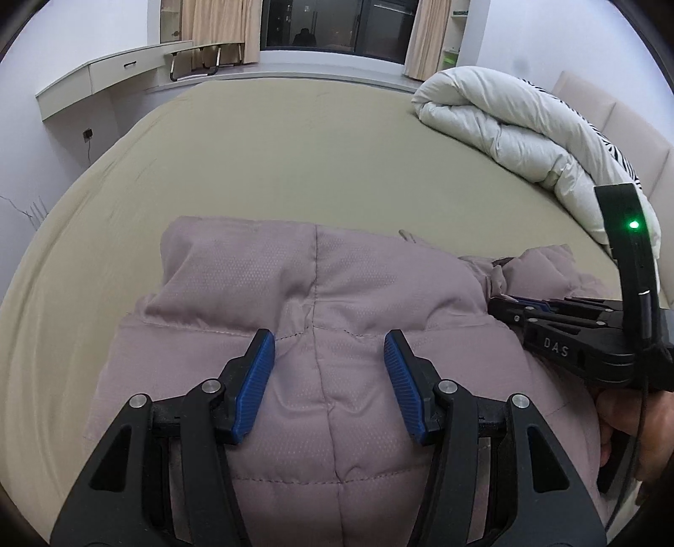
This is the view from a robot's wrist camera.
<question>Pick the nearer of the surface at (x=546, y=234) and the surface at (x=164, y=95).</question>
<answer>surface at (x=546, y=234)</answer>
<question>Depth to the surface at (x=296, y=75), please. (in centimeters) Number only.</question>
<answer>142.1</answer>
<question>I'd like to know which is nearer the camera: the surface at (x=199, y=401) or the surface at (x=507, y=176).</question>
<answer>surface at (x=199, y=401)</answer>
